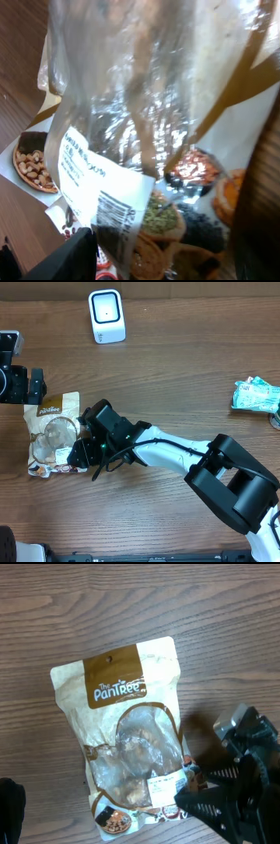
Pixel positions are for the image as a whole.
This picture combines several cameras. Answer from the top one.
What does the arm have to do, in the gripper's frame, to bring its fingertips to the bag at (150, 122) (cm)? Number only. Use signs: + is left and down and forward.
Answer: (0.6, -4.4, 0.4)
